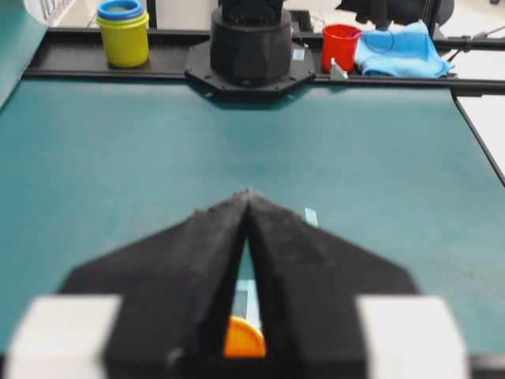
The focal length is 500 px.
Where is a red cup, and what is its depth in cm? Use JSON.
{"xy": [341, 46], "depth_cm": 82.6}
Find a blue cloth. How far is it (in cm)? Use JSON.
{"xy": [398, 51], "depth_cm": 89.7}
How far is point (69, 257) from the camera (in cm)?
49.8
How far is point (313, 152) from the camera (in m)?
0.662
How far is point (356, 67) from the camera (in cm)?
87.9
